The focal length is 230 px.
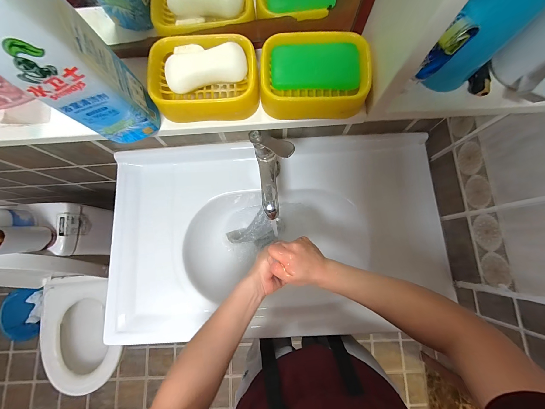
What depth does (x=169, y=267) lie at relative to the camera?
577 millimetres

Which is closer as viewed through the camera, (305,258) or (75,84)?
(75,84)

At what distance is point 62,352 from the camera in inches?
36.08

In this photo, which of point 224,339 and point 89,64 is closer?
point 89,64

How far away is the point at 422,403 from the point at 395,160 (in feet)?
4.510

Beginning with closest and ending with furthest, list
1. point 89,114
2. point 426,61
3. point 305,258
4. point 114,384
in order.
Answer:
point 89,114, point 426,61, point 305,258, point 114,384

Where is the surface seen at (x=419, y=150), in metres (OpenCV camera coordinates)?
(0.378, -0.139, 0.594)

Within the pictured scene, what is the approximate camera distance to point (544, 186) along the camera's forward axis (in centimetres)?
34.1

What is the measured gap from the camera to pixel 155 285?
1.851ft

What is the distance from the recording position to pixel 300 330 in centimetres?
56.0

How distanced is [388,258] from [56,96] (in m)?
0.652

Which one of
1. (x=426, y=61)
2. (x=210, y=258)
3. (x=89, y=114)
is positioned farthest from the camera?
(x=210, y=258)

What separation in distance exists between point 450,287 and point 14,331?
1784 mm

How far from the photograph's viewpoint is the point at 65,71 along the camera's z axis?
0.171 metres

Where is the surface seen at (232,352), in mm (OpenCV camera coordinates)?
(-61, 224, 347)

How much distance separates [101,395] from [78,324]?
1.890ft

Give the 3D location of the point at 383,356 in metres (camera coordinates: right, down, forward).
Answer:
(0.611, 0.839, 1.273)

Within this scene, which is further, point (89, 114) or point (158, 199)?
point (158, 199)

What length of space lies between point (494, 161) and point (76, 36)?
60.4 cm

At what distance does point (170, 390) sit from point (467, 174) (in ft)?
2.102

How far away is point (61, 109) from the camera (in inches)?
8.01

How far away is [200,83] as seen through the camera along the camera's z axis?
0.256 m

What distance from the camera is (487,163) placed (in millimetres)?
433
